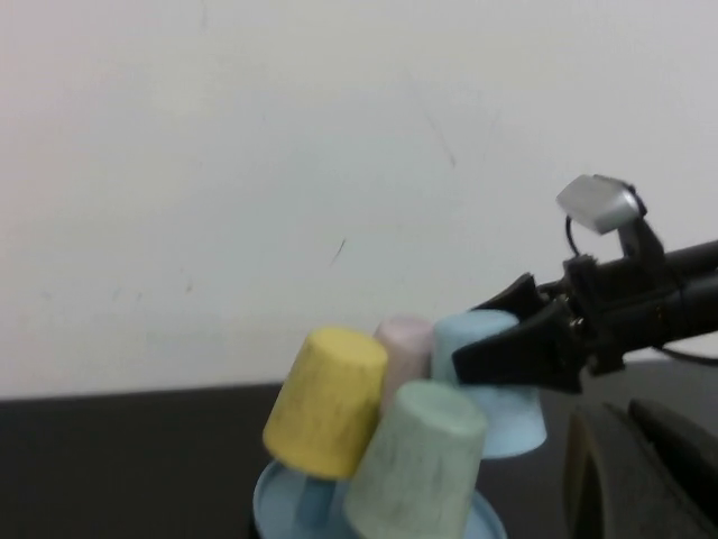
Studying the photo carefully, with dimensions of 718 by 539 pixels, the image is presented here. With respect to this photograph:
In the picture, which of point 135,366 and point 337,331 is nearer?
point 337,331

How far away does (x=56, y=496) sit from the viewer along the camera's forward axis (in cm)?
46.3

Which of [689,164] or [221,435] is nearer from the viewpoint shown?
[221,435]

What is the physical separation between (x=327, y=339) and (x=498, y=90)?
359mm

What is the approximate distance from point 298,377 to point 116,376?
9.50 inches

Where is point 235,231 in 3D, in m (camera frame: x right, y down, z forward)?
(-0.116, -0.041, 0.625)

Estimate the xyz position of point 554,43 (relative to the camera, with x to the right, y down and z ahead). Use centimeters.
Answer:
(19.6, -23.7, 70.0)

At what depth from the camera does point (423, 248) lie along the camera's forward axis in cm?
72.9

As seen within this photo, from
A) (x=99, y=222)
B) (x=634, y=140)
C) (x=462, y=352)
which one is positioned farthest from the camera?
(x=634, y=140)

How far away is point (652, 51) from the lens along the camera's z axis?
2.503ft

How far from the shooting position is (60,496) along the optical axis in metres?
0.464

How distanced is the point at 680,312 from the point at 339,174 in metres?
0.340

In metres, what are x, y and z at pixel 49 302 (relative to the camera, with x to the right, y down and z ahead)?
(-0.261, 0.022, 0.577)

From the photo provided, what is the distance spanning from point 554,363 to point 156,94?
367 mm

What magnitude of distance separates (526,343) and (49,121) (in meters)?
0.386

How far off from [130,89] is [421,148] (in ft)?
0.913

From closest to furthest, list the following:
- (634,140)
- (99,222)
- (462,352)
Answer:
(462,352)
(99,222)
(634,140)

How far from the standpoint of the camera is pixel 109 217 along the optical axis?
1.869 feet

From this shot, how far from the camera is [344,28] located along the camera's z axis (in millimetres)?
591

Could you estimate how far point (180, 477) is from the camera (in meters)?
0.517

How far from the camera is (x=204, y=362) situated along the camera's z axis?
66.7 centimetres

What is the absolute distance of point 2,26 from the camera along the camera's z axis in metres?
0.481

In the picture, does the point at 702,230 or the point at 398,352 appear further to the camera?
the point at 702,230
